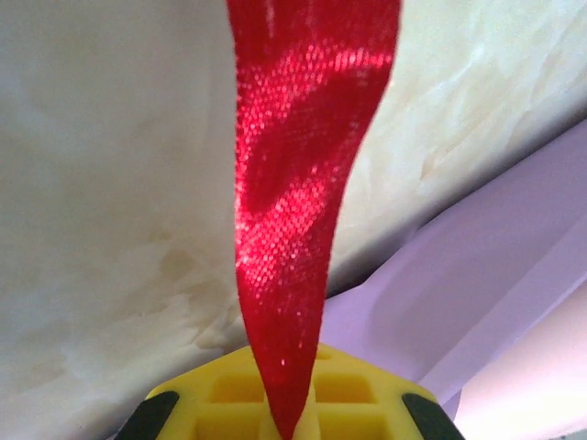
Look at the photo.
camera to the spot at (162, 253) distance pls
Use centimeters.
Roughly 6.9 cm from the viewpoint.
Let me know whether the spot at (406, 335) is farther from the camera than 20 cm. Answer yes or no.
no
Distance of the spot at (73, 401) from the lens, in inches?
Somewhere near 3.6 in.
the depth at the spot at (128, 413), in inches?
That's 4.7 in.
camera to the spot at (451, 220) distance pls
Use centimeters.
About 13.4 cm.
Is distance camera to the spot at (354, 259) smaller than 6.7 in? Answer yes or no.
yes
